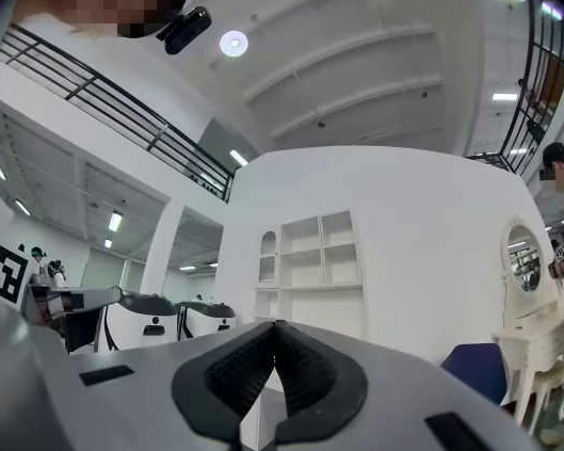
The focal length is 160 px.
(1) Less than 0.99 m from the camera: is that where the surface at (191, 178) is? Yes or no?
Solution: No.
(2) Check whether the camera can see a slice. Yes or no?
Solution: No.
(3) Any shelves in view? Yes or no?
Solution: Yes.
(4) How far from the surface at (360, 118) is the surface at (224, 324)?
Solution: 5.6 m.
